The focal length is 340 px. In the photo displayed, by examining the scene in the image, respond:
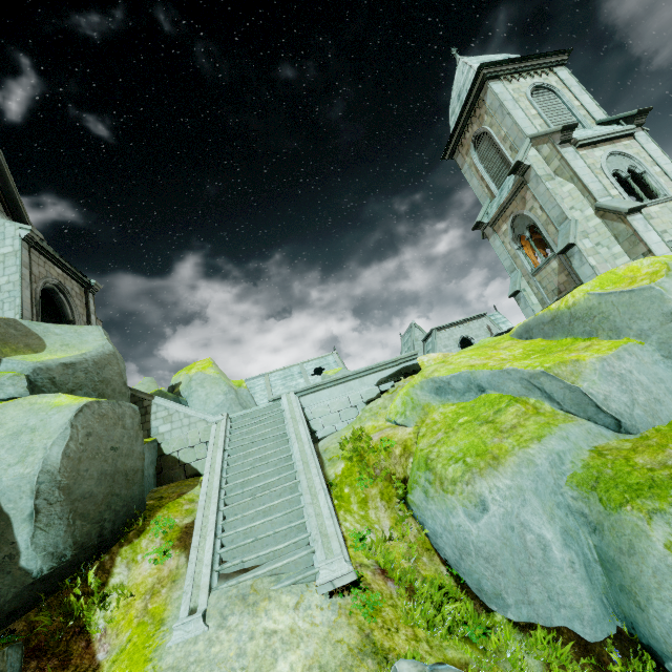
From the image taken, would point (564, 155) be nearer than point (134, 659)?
No

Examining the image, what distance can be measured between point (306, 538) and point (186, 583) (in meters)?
2.39

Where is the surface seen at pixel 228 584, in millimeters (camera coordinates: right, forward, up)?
(-2056, 6418, -4743)

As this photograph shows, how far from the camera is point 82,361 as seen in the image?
10.1m

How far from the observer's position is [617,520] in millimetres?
5359

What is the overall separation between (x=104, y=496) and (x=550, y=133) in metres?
21.3

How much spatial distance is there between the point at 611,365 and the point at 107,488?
453 inches

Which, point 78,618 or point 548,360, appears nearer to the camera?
point 78,618

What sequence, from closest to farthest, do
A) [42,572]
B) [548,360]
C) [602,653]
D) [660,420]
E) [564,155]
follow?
[602,653] → [42,572] → [660,420] → [548,360] → [564,155]

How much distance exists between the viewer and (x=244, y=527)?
25.0 ft

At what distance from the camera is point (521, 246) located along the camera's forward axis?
1825cm

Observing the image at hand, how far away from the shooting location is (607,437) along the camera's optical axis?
6988mm

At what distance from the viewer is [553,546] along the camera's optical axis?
582 cm

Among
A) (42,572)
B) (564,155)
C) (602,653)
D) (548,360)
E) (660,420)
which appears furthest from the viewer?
(564,155)

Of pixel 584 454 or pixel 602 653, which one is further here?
pixel 584 454

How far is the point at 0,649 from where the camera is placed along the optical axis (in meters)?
5.02

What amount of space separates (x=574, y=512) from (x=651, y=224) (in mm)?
13268

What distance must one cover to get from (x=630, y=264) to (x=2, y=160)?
28.6m

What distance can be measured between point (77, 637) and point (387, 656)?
17.8 feet

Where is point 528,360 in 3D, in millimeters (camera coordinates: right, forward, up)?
(5062, 8828, -648)

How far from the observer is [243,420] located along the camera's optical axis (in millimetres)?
12047

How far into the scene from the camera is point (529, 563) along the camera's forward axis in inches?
234

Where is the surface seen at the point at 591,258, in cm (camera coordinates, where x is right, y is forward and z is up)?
(1083, 1423, 327)
